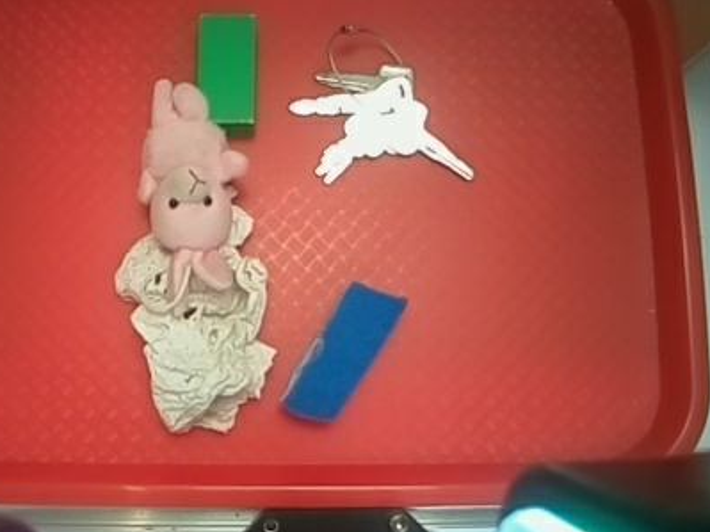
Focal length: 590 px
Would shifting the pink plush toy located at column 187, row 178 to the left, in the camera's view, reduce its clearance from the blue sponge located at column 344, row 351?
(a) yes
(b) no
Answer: b
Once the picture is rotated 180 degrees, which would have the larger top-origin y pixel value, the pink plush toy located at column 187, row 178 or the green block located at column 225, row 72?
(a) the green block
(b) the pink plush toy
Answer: a
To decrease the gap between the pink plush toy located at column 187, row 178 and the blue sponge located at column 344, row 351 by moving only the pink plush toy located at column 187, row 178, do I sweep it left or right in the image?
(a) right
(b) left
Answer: a
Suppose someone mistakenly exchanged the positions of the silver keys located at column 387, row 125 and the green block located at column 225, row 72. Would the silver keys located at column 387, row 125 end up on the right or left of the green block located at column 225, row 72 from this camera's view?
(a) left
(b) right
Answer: a
